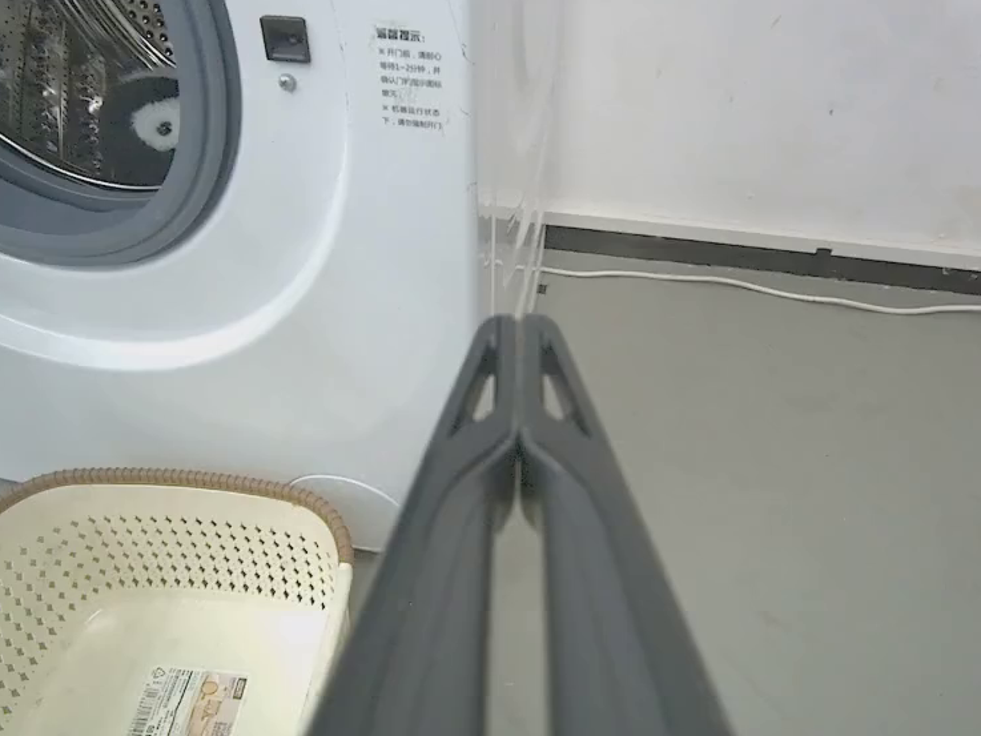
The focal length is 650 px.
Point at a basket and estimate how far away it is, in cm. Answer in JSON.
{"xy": [116, 652], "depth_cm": 53.5}
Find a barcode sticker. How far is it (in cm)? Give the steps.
Location: (193, 699)
Endpoints: (138, 702), (238, 714)
Size in pixels = √((238 - 138)² + (714 - 702)²) = 101 px
Real size ≈ 8.2 cm
Distance from the camera = focal length × real size / size in pixels = 650 × 8.2 / 101 = 52.8 cm
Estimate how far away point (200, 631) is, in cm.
54.9
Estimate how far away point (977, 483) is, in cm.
68.1
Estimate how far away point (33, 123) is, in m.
0.603
